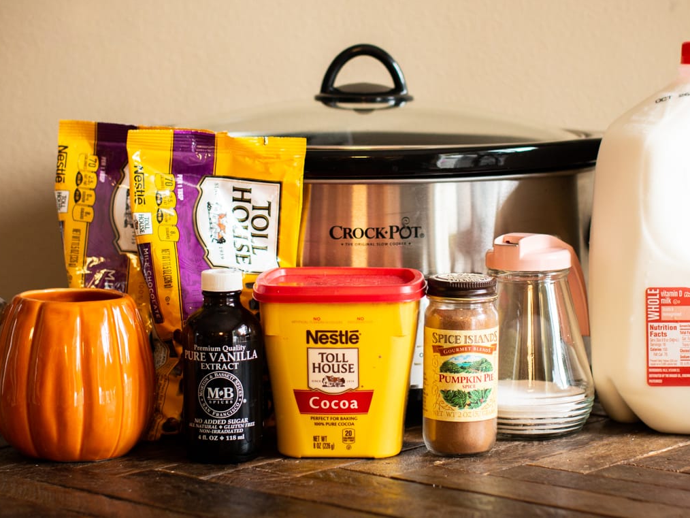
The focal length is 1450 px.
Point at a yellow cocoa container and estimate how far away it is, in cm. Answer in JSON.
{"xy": [340, 356], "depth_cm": 92.5}
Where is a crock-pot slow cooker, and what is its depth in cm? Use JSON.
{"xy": [423, 177], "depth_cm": 98.9}
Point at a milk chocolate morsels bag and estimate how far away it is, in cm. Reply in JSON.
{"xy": [207, 227], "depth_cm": 99.0}
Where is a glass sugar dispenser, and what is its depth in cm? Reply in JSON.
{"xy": [540, 337], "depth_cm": 98.1}
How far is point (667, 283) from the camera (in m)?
0.960
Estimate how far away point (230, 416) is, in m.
0.925
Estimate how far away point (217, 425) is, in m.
0.925
